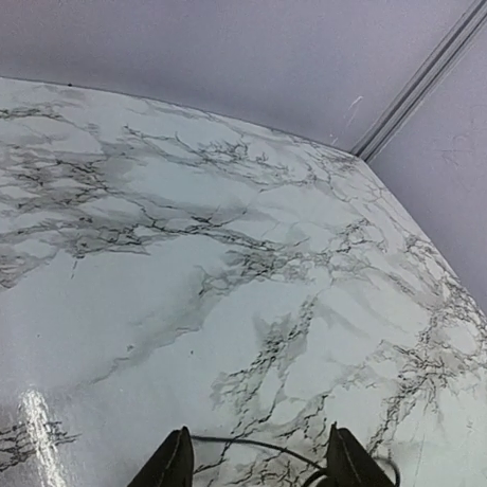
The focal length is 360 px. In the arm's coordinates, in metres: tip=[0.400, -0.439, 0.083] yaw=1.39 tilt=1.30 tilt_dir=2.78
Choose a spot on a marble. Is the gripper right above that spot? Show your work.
Marble: at (138, 269)
Where the gripper would land: (177, 483)
Offset right in the image ≈ -0.040 m
Offset up in the image ≈ 0.115 m
Image right, in the arm's axes = (cos(yaw), sin(yaw)) = (cos(1.39), sin(1.39)) = (0.180, 0.984)
Image up, in the arm's axes = (-sin(yaw), cos(yaw)) = (-0.984, 0.180)
Move = offset right × image right + offset up × image up = -0.040 × (0.180, 0.984) + 0.115 × (-0.984, 0.180) = (-0.120, -0.019) m
Target = tip + move = (0.400, -0.439) + (-0.120, -0.019) = (0.280, -0.458) m
Length of the move = √((-0.120)² + (-0.019)²) = 0.121 m
Lined up (within 0.02 m)? 0.121 ≥ 0.02, so no
